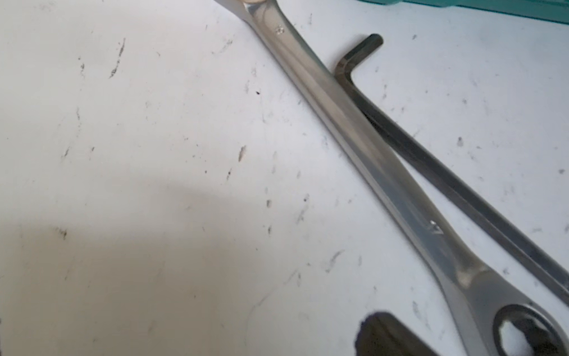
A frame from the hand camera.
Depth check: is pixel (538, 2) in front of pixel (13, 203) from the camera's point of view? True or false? False
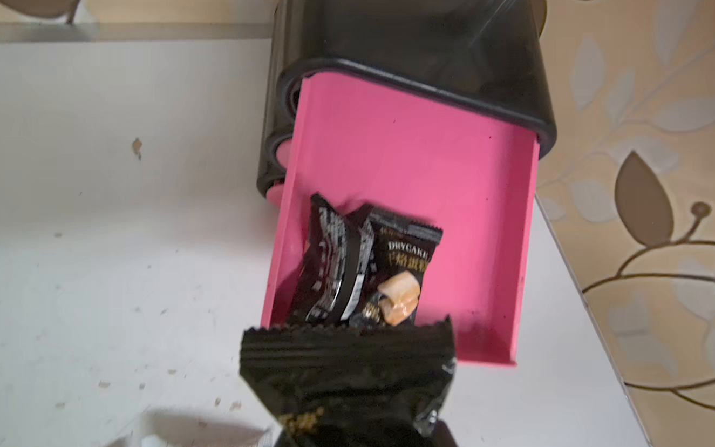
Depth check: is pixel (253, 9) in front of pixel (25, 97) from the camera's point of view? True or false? False
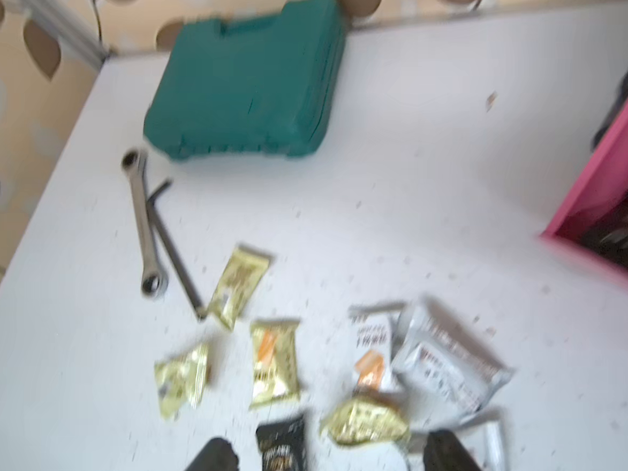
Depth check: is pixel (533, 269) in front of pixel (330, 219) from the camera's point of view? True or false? True
